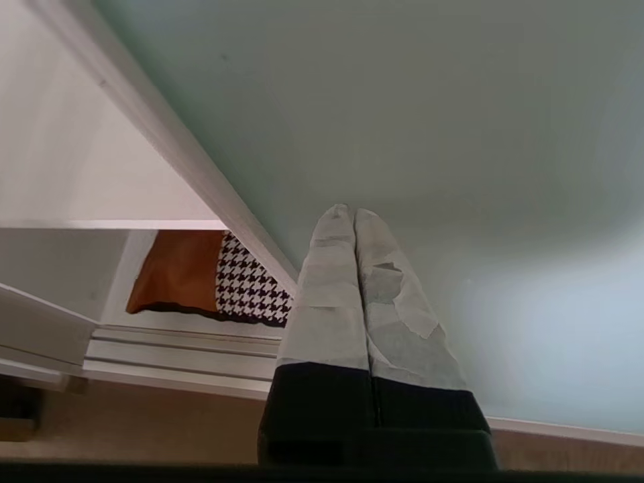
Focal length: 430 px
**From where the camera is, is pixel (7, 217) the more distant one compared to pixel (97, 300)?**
no

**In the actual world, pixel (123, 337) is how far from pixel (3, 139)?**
526 millimeters

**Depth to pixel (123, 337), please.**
899 millimeters

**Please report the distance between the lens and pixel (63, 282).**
819 millimeters

